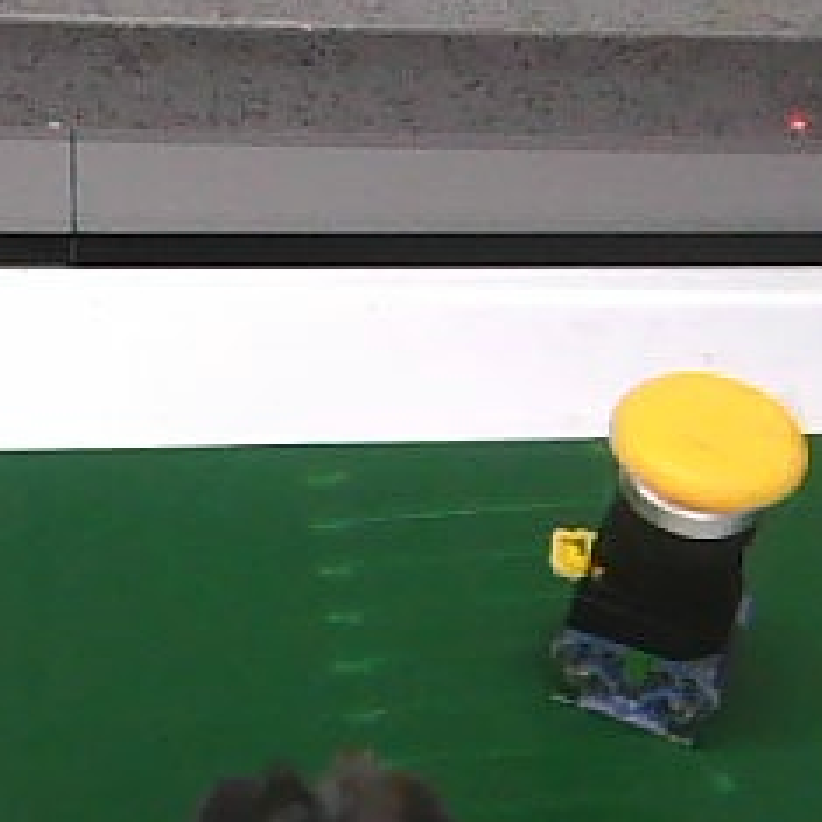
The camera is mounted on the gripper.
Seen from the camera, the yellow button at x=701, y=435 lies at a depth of 34.0 cm.
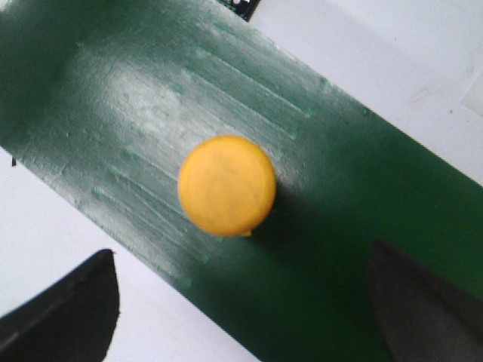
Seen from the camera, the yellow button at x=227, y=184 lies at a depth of 13.7 cm.
